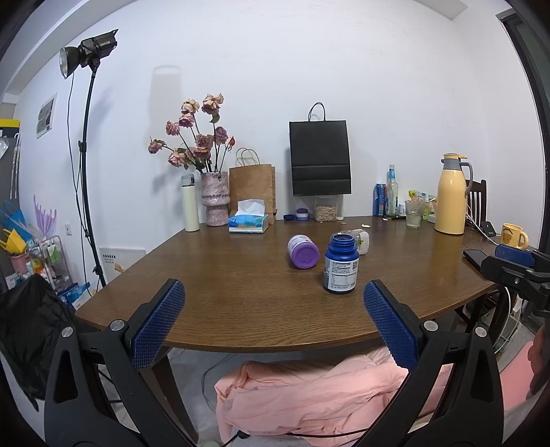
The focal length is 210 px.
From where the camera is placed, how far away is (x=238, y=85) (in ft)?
2.947

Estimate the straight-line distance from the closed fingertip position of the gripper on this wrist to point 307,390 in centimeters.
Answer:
22.4

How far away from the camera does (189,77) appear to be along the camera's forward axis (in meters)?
0.880

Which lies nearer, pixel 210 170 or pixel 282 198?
pixel 210 170

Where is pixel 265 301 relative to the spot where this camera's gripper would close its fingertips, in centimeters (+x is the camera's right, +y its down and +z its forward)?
(-1.4, 10.8, 22.0)

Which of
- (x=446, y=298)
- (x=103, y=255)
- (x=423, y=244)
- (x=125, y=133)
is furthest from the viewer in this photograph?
(x=103, y=255)

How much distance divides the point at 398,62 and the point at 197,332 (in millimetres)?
1523

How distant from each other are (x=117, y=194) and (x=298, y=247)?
3.751 feet

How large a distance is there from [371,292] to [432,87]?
1518mm

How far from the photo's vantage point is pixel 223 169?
98.3cm

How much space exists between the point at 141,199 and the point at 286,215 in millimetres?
800

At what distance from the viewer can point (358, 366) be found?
25.9 cm

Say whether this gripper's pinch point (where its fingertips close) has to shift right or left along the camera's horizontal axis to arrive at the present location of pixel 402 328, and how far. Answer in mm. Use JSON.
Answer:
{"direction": "right", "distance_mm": 52}

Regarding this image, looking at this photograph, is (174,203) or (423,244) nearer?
(423,244)

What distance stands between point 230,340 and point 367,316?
0.681 ft

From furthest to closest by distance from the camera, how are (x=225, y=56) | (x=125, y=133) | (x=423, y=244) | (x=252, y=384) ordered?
(x=125, y=133)
(x=225, y=56)
(x=423, y=244)
(x=252, y=384)

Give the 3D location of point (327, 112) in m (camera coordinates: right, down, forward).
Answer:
(0.262, -0.525, 0.929)

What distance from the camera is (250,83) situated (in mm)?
896

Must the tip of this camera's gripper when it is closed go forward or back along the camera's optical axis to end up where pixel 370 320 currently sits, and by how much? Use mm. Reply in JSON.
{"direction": "forward", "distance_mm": 141}

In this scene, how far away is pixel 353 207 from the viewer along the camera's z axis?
40.51 inches

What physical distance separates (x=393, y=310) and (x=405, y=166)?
117.1 cm

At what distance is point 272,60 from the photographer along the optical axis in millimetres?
868

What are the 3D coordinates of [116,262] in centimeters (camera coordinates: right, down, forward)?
(-103.1, 27.9, 108.5)

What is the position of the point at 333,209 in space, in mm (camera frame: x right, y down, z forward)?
(267, -46, 929)

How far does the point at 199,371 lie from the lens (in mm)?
771

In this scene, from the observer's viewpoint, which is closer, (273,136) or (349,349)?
(349,349)

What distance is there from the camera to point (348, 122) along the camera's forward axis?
0.937 metres
